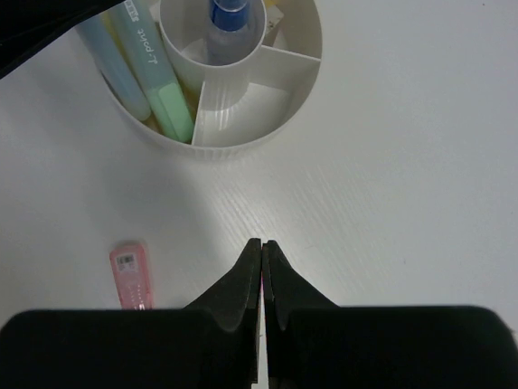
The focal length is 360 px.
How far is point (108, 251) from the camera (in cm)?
29.7
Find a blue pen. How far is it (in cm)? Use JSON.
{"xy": [93, 32], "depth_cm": 17.5}
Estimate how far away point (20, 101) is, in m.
0.289
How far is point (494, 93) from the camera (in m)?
0.365
